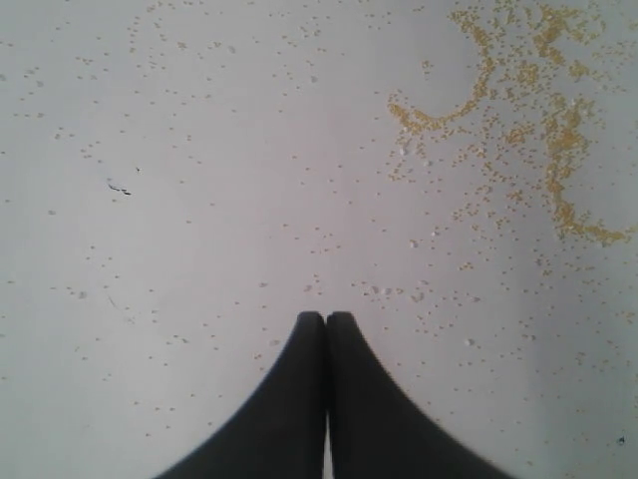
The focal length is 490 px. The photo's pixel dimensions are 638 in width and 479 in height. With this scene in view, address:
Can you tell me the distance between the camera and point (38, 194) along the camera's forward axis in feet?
0.999

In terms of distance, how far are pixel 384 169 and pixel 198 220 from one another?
123mm

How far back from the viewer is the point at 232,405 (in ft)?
1.026

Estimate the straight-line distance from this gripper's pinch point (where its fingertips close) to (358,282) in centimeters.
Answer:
19.9

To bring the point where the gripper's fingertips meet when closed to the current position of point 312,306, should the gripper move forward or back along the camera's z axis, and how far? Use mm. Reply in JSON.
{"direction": "forward", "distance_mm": 196}

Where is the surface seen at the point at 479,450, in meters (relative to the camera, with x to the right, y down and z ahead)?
(0.106, 0.152, 0.323)

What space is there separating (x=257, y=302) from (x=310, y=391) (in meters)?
0.236

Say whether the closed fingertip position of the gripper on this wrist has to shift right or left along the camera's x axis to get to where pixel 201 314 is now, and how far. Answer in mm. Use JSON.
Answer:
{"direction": "left", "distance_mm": 75}

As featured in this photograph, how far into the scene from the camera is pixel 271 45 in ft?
1.029

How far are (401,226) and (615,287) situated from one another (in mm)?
147

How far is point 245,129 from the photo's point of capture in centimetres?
31.2

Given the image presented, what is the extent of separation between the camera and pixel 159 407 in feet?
1.017

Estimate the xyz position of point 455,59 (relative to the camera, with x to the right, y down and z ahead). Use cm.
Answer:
(8.9, -10.2, 32.0)

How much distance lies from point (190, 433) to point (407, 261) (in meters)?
0.175

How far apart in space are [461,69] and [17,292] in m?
0.312

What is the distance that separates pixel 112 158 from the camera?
0.307m

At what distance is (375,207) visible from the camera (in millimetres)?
318

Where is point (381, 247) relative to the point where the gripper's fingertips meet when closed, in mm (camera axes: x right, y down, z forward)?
(39, -12, 198)

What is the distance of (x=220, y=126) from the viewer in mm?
311

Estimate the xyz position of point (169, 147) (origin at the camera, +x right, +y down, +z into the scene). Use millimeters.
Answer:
(-93, -44, 309)

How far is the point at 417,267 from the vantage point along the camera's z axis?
1.047ft

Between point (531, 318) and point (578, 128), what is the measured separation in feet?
0.421
